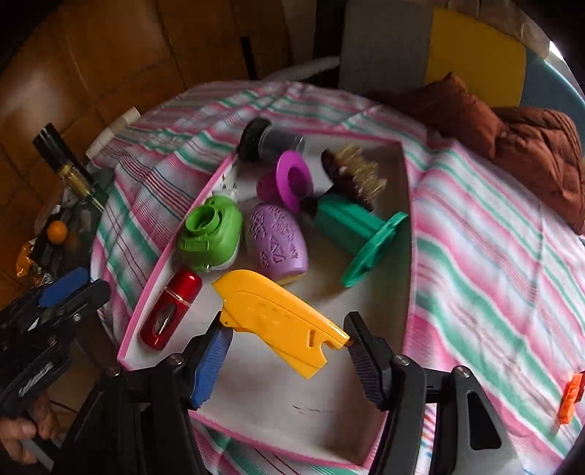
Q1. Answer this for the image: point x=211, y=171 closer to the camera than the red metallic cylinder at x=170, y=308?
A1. No.

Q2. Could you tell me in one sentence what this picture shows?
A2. A gripper with orange fingertips holds a yellow-orange object above an open box of colourful items, which sits on striped fabric.

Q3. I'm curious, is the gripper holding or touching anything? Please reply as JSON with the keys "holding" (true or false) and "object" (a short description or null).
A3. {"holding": true, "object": "a yellow-orange elongated object"}

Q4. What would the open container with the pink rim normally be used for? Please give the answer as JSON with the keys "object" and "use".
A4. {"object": "open box with a pink rim", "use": "storing or carrying small items"}

